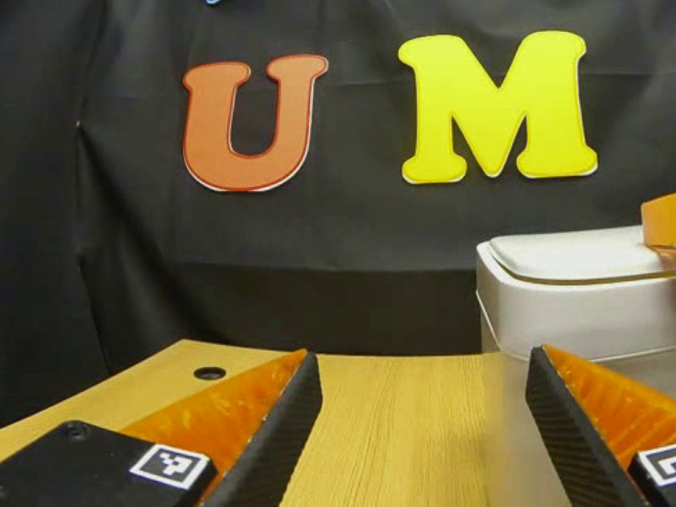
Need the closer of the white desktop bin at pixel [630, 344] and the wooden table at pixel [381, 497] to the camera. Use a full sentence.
Depth-wise, of the white desktop bin at pixel [630, 344] and the wooden table at pixel [381, 497], the nearer is the white desktop bin.
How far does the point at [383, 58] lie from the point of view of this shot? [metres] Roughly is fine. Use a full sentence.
The depth of the point at [383, 58] is 0.67 metres.
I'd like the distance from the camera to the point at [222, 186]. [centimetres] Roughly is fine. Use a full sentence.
The point at [222, 186] is at a depth of 75 centimetres.
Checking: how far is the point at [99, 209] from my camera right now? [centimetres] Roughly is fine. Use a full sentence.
The depth of the point at [99, 209] is 79 centimetres.
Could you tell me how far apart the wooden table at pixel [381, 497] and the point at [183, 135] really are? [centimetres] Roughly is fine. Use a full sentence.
The real-world distance between the wooden table at pixel [381, 497] and the point at [183, 135] is approximately 72 centimetres.
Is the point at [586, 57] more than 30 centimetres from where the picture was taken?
yes
